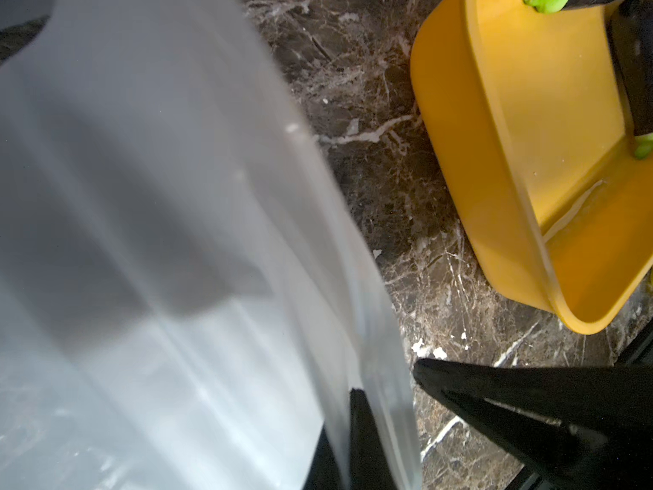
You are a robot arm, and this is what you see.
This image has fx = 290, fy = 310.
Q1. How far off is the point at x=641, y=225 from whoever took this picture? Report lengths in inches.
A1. 9.7in, roughly.

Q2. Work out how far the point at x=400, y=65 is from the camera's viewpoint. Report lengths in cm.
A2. Estimated at 20.8cm.

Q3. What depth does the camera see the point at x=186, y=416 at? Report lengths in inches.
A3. The depth is 6.4in.

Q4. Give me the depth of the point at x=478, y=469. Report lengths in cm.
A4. I'd estimate 25.4cm.

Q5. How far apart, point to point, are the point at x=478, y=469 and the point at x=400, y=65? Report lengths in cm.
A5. Straight line: 32.9cm.

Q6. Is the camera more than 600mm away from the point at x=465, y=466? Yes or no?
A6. no

